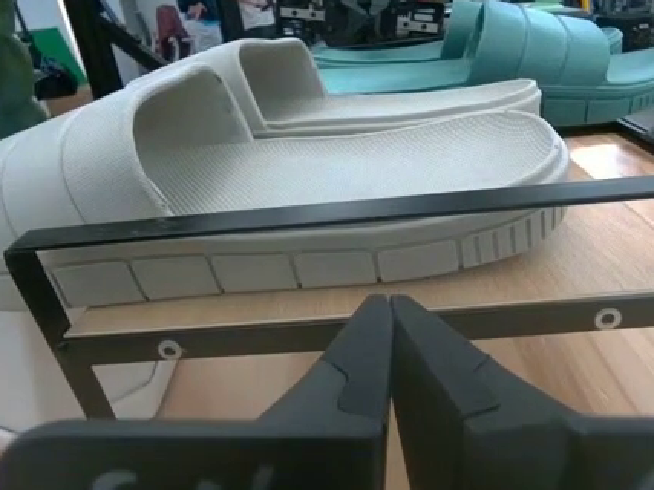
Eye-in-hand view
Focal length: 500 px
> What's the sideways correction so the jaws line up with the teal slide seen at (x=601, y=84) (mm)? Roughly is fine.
133 millimetres to the right.
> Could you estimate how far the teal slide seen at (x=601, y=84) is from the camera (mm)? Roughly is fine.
280 millimetres.
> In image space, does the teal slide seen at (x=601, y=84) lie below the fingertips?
No.
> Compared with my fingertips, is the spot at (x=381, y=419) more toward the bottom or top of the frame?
Bottom.
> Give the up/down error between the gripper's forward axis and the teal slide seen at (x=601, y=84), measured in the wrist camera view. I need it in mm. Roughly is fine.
32 millimetres up.
